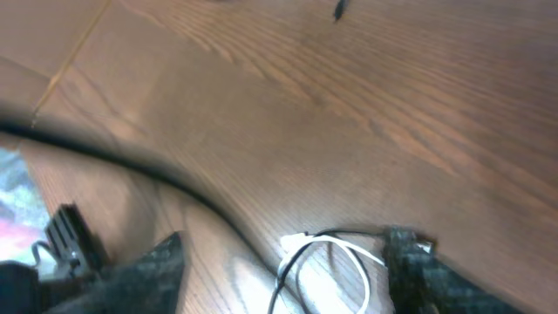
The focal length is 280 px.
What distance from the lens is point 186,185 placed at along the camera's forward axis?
0.419m

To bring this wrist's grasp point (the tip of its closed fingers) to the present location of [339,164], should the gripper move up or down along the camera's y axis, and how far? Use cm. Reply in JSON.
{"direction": "up", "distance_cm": 2.5}

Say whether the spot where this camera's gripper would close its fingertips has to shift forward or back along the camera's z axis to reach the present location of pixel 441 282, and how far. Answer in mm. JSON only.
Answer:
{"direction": "back", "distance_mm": 30}

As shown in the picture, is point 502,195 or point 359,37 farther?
point 359,37

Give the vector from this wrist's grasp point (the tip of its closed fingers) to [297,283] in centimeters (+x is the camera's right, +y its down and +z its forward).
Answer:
(2.3, 10.4, 21.0)

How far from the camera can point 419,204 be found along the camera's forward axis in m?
0.272

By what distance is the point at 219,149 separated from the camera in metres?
0.408

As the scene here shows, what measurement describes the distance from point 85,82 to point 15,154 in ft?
1.051

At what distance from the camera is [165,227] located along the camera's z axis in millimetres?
416

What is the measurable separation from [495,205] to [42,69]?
0.932 metres

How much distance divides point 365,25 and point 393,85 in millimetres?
95

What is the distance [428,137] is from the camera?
28.5 cm

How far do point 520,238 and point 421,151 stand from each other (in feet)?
0.346

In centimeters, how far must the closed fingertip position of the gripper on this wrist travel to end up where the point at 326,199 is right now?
22.8

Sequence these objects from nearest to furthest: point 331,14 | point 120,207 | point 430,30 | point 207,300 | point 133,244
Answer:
point 430,30, point 207,300, point 331,14, point 133,244, point 120,207

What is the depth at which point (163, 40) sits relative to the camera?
55.2cm

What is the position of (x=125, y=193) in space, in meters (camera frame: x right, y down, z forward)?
(-0.255, 0.064, 0.478)

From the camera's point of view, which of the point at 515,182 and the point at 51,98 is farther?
the point at 51,98

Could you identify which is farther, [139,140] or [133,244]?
[139,140]

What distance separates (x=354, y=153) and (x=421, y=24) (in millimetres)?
167

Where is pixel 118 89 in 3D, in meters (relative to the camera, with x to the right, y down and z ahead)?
(-0.326, -0.136, 0.579)

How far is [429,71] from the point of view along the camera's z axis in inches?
11.90

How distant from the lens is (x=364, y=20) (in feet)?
1.170

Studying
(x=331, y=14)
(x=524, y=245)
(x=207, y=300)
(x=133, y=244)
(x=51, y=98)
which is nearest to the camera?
(x=524, y=245)

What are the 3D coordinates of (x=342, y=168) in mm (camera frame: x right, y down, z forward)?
(74, 15, 318)

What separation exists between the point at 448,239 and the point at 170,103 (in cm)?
44.3

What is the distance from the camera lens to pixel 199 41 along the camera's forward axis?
49.9 cm
